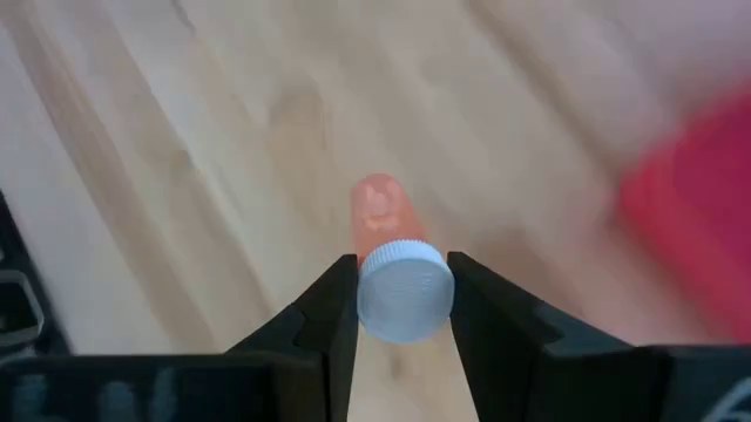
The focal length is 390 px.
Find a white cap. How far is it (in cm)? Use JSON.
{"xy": [405, 288], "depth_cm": 9.4}
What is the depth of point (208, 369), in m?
0.035
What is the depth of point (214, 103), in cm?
23.2
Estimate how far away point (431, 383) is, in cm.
18.6
